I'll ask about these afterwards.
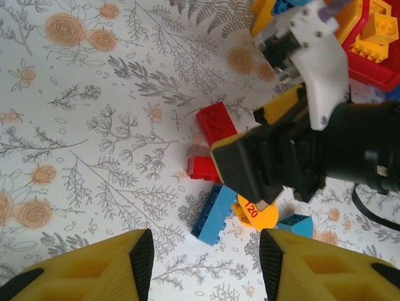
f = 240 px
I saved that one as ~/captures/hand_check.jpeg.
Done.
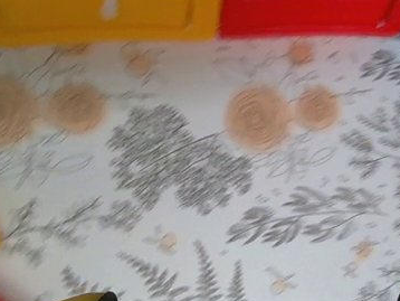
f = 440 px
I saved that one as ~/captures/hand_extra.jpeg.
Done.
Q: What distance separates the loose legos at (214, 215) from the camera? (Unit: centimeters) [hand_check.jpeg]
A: Roughly 26.0 centimeters from the viewpoint.
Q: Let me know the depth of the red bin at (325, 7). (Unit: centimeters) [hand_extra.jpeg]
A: It's about 24.1 centimeters away.
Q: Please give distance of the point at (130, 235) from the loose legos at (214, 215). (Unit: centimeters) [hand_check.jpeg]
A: About 18.5 centimeters, straight-line.
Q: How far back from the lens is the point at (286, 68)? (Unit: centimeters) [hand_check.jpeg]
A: Somewhere near 15.9 centimeters.
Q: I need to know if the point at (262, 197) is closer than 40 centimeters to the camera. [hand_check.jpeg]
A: yep
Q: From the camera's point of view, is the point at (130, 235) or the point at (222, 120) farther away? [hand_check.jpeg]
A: That would be the point at (222, 120).
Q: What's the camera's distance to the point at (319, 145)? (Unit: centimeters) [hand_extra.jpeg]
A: I'd say 27.7 centimeters.
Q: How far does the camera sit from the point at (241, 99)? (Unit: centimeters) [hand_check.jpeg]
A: Estimated at 32.6 centimeters.
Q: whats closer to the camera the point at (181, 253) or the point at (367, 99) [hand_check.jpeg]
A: The point at (181, 253).
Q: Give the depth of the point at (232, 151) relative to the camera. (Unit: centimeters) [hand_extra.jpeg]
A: I'd say 26.6 centimeters.
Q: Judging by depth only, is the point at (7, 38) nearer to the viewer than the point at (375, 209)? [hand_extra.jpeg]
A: yep
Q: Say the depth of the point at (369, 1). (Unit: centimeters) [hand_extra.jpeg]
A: That's 24.5 centimeters.
